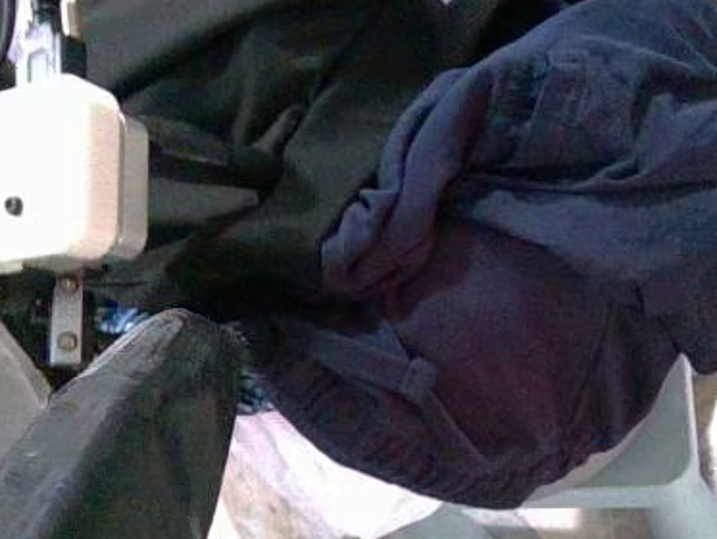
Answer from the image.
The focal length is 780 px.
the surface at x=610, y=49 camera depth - 30.5 centimetres
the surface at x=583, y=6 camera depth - 32.6 centimetres
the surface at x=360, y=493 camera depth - 34.5 centimetres
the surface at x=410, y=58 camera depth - 32.8 centimetres
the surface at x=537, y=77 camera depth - 29.0 centimetres
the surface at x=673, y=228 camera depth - 28.9 centimetres
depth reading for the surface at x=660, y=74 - 30.9 centimetres
